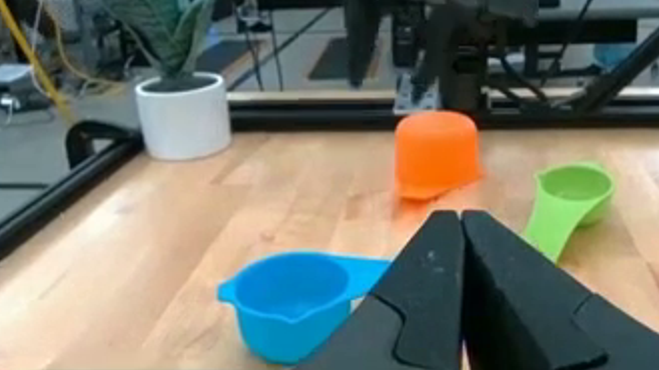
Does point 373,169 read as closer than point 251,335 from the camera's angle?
No

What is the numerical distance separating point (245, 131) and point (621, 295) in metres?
0.507

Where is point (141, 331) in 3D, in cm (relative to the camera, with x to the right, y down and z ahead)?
(-11.8, 9.2, 43.5)

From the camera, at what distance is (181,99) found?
27.72 inches

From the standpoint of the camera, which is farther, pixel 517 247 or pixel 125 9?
pixel 125 9

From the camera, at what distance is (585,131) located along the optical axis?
726 millimetres

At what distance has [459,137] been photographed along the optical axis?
22.77 inches

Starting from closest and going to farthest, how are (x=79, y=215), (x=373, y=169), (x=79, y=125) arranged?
(x=79, y=215) < (x=373, y=169) < (x=79, y=125)

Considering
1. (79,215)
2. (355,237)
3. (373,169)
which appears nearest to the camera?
(355,237)

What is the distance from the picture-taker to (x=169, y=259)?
52.4cm

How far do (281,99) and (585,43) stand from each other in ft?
2.020

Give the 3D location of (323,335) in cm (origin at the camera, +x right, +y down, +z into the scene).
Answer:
(-0.2, 8.4, 37.3)

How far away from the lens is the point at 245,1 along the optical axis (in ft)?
4.007

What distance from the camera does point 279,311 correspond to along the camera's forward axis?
0.421 meters

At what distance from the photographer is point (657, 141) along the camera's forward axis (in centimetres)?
67.3

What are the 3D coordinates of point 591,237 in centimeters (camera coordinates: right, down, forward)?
(20.6, 4.1, 49.3)

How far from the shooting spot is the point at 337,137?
76.7 cm

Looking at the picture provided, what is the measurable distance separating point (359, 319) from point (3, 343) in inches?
16.96

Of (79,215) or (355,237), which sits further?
(79,215)

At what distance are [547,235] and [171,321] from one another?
0.886ft

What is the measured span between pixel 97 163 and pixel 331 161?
0.239 m

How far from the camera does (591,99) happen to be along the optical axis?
726 millimetres

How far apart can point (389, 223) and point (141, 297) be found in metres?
0.200
